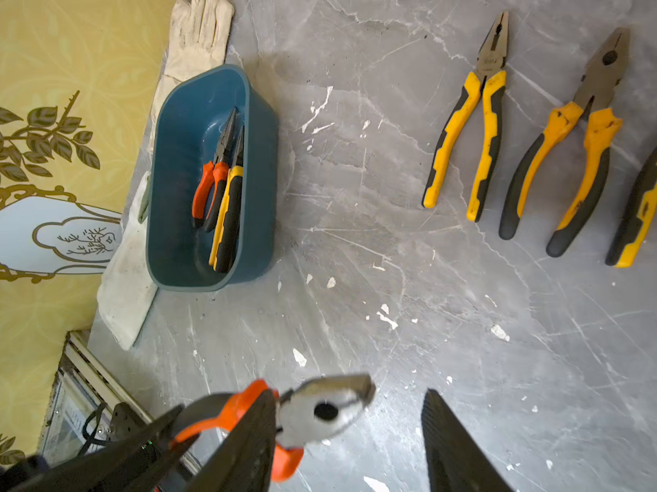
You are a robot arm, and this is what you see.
- What is the depth value of pixel (295, 339)?
A) 0.458 m
B) 0.321 m
C) 0.653 m
- B
- distance from camera to pixel (286, 242)?
A) 0.181 m
B) 0.340 m
- B
- Judging by depth only, is pixel (284, 144) nearer to the viewer than pixel (406, 100)?
A) Yes
B) No
- B
- Camera-wise, pixel (184, 290) or pixel (26, 110), which is closer?
A) pixel (26, 110)
B) pixel (184, 290)
- B
- Range to pixel (192, 311)?
A) 0.881 m
B) 0.406 m
- B
